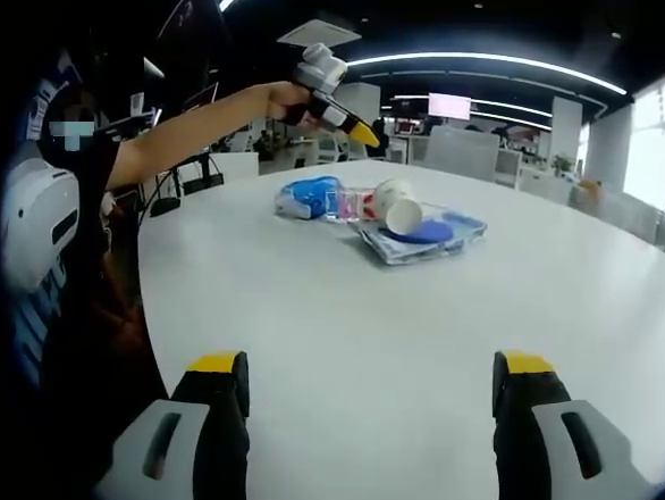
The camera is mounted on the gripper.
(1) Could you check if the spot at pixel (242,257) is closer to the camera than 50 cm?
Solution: Yes.
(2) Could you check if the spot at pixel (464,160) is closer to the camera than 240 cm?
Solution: Yes.
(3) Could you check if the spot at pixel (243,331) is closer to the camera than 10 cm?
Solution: No.
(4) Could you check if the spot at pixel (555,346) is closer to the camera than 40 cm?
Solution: Yes.
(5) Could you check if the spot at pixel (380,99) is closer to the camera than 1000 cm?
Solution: Yes.
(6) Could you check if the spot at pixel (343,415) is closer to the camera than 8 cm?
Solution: No.
